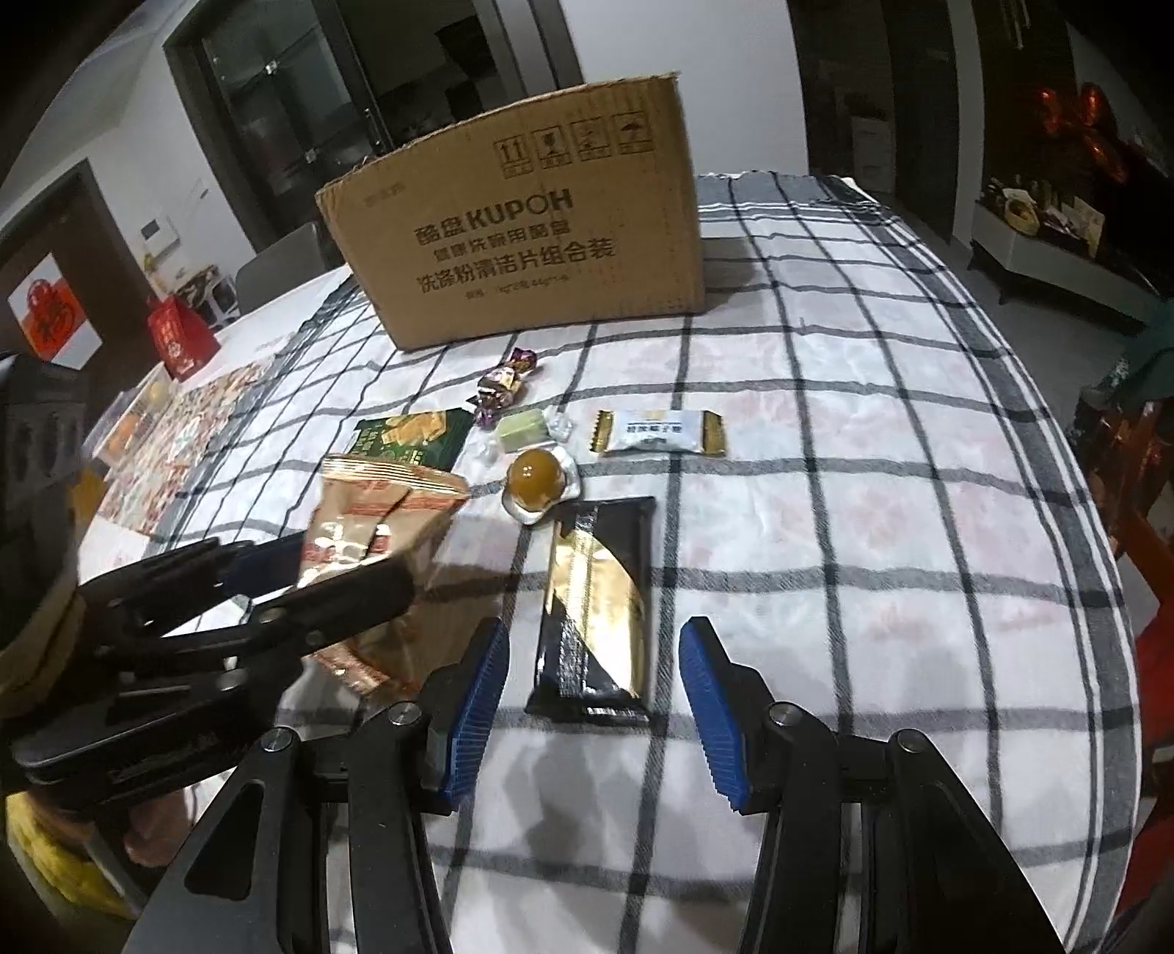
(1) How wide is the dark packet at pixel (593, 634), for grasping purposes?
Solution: 35 mm
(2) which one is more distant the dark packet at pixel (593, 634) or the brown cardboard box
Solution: the brown cardboard box
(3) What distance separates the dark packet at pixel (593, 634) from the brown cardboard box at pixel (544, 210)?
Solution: 218 mm
